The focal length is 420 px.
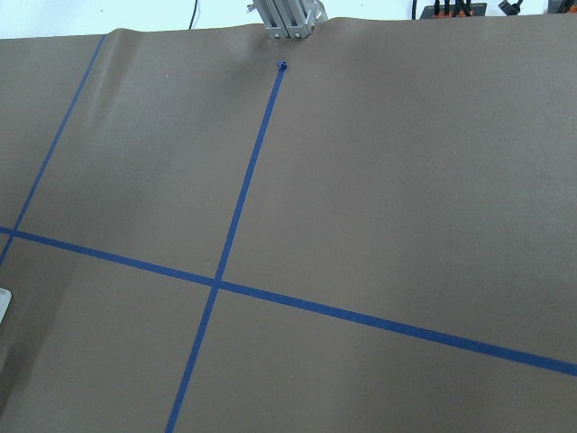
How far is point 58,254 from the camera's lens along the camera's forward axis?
63.4cm

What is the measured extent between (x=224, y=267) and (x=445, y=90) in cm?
35.0

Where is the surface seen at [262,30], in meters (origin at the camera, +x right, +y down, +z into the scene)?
(-0.042, -0.288, 0.648)

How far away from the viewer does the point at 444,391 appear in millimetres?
398

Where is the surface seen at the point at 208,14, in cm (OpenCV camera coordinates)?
(-16.7, -41.4, 86.1)

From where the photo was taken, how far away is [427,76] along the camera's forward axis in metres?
0.522

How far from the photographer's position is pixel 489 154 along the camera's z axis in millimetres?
461

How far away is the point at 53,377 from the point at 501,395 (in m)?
0.544

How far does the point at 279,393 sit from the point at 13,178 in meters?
0.612

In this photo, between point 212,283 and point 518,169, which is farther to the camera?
point 212,283

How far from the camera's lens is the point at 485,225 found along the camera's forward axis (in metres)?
0.437

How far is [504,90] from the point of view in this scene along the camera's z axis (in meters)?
0.481

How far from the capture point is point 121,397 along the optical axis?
0.513 meters

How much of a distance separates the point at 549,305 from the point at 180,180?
0.473 metres

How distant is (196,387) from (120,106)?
0.474 meters

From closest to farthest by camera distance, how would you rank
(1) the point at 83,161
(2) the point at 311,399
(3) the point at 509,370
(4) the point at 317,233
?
(3) the point at 509,370
(2) the point at 311,399
(4) the point at 317,233
(1) the point at 83,161

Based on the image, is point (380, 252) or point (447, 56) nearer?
point (380, 252)

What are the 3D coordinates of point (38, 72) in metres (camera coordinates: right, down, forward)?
(-0.498, -0.282, 0.823)

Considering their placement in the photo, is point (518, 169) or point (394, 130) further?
point (394, 130)

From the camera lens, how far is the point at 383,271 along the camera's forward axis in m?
0.458

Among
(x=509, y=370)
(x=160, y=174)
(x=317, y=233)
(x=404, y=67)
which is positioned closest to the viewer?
(x=509, y=370)

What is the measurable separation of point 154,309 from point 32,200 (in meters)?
0.335

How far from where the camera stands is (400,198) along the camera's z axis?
479mm
